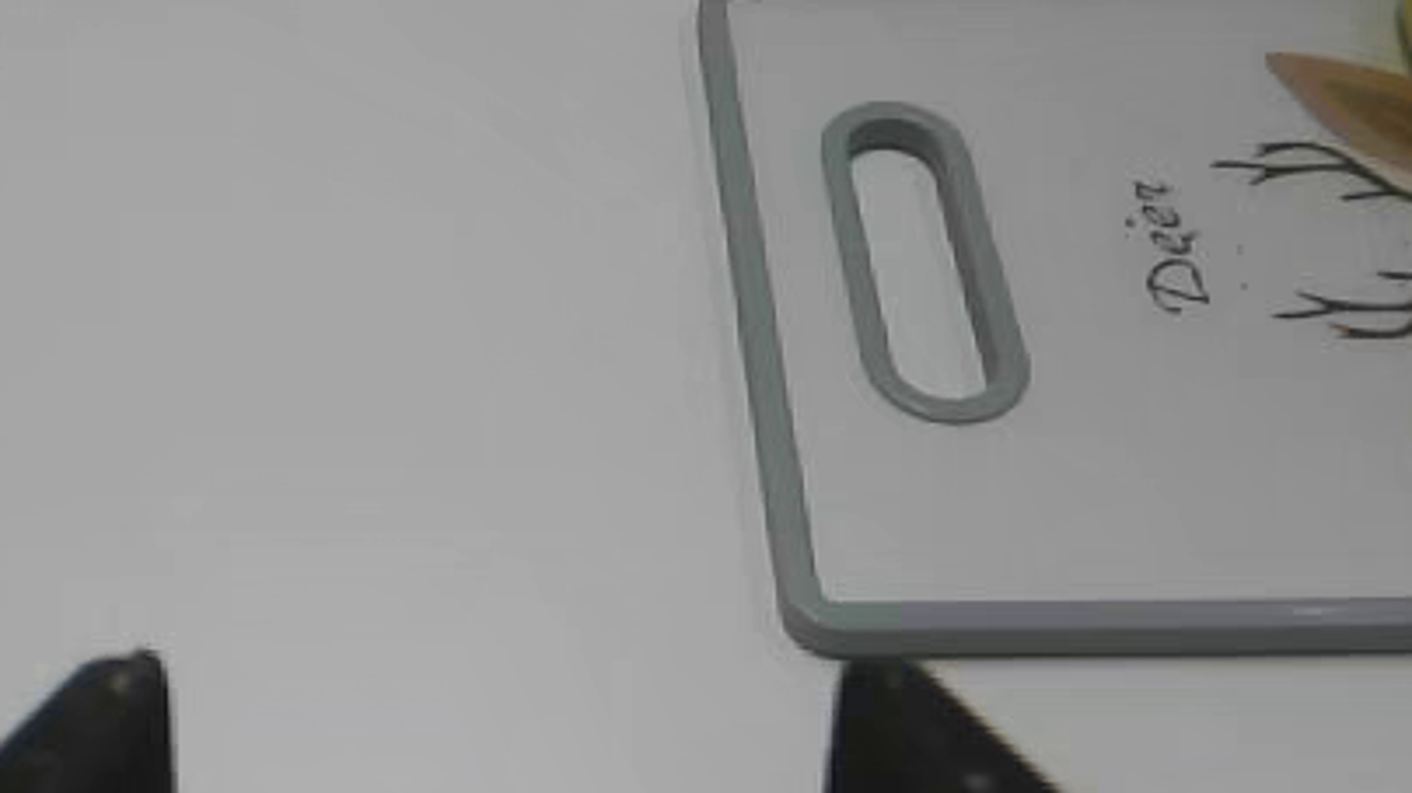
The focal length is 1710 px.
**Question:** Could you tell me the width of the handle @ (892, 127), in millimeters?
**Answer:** 41 mm

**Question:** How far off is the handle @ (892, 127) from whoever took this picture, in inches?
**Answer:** 18.9 in

